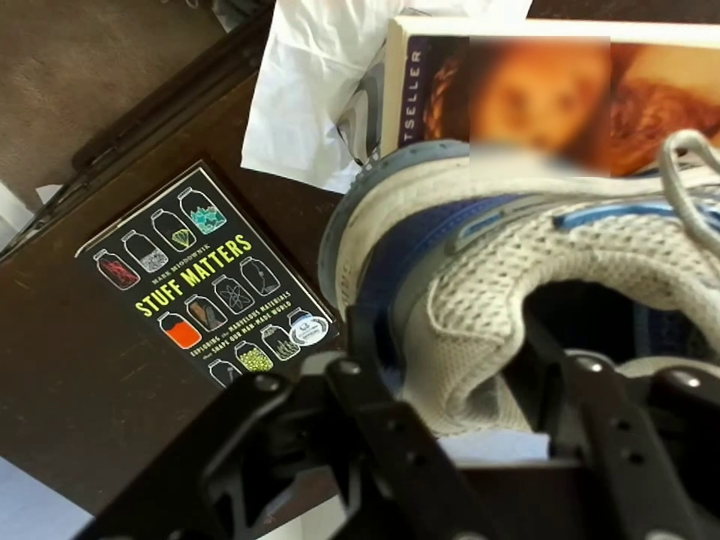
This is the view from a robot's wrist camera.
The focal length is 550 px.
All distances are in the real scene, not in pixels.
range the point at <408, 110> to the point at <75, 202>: 410 millimetres.
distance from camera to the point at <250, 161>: 494 millimetres.
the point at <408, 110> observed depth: 212 millimetres.
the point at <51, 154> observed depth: 1235 millimetres.
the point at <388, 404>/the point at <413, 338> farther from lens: The point at <413, 338>.
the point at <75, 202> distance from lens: 506 millimetres.
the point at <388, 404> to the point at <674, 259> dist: 94 millimetres.
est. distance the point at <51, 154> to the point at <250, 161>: 972 millimetres.
